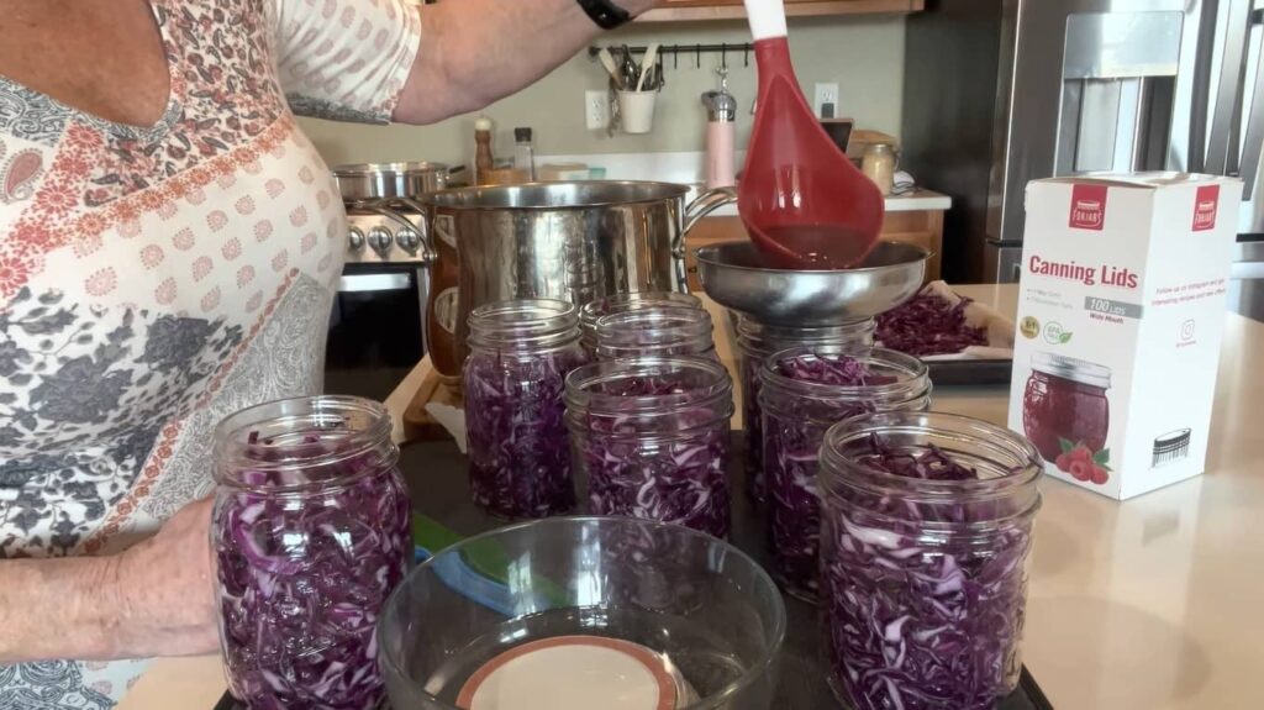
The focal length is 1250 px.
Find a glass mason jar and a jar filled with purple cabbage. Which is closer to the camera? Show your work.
Glass mason jar: at (307, 548), depth: about 55.7 cm
Jar filled with purple cabbage: at (802, 430), depth: about 65.9 cm
Depths: 55.7 < 65.9
Answer: glass mason jar
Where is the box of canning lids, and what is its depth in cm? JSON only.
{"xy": [1121, 325], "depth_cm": 76.2}
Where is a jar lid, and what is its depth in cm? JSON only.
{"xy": [575, 678], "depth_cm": 54.9}
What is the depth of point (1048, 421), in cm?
82.9
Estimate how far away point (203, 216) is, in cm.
76.4
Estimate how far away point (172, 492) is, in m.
0.785
